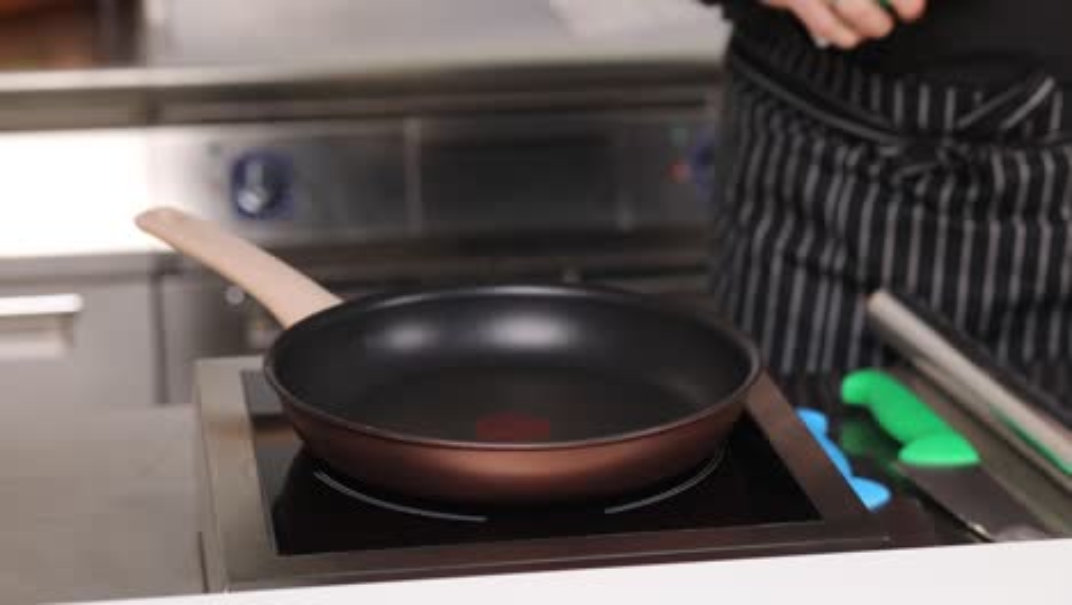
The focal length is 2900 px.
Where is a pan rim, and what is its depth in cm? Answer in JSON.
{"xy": [530, 292], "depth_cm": 171.8}
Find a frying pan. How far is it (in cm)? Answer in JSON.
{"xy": [486, 379], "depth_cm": 168.9}
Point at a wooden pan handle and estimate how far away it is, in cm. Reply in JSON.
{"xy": [241, 264], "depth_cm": 170.1}
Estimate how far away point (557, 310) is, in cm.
172.5
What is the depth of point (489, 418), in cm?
163.0
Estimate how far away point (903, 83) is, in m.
2.283
